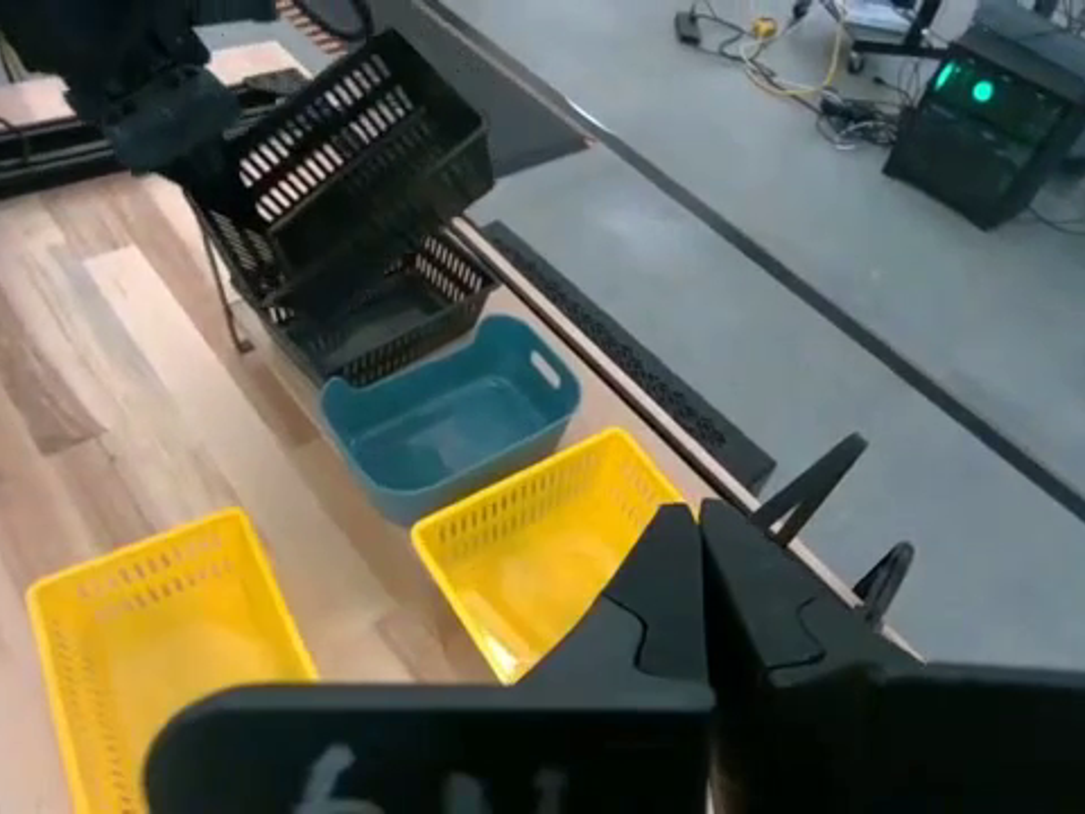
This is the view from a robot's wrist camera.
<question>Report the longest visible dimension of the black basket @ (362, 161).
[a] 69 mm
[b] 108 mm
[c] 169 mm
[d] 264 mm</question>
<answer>c</answer>
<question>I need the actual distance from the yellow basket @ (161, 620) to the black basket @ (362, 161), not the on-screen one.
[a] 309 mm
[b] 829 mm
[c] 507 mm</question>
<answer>a</answer>
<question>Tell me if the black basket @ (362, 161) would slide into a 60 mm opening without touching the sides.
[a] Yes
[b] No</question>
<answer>b</answer>
